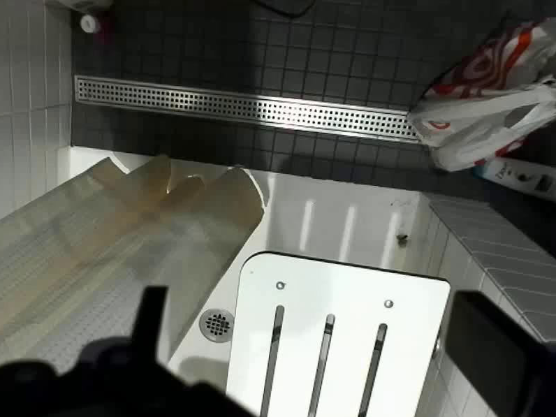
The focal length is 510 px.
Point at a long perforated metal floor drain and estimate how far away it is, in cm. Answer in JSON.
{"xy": [282, 112], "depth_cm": 124.9}
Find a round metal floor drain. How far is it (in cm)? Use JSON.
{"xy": [217, 320], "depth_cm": 155.2}
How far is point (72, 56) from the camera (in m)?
1.32
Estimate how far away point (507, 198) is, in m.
1.20
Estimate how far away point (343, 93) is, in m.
1.21
